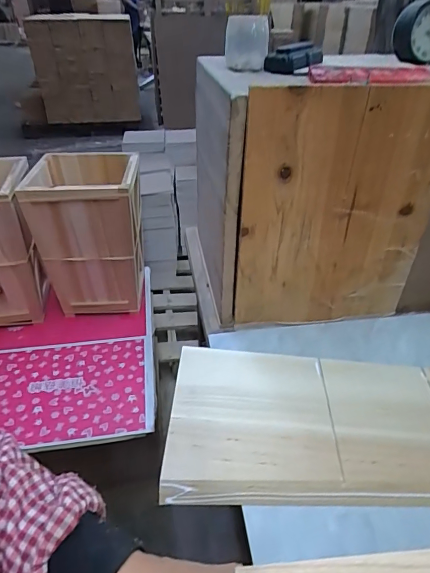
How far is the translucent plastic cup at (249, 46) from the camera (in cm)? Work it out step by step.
Edge pixels: (246, 14), (246, 71)
Physical span ~ 8.3 cm
Span in the image = 71 - 14 = 57 px
Focal length ~ 390 px
Depth = focal length * physical span / span in the image = 390 * 8.3 / 57 = 56.8 cm
